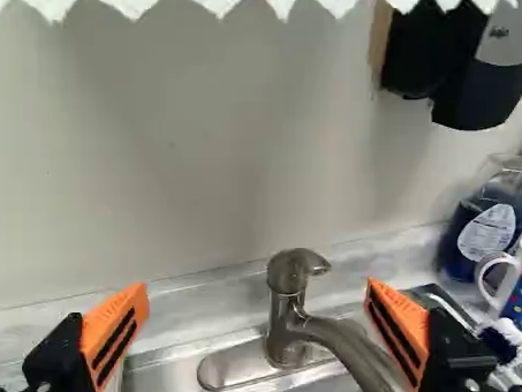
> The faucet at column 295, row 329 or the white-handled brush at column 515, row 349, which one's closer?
The faucet, I think.
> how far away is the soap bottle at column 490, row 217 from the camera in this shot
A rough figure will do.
Around 40 cm.
